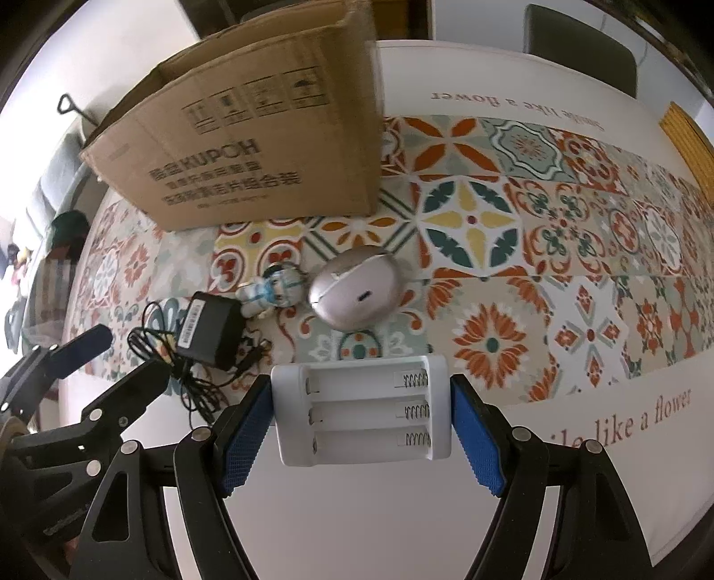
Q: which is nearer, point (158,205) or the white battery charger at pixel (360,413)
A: white battery charger at pixel (360,413)
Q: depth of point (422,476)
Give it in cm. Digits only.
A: 15.4
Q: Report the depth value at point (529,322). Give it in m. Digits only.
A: 0.171
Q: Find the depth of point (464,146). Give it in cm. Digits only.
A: 22.4
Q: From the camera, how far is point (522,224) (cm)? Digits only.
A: 19.3
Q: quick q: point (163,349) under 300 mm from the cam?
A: yes
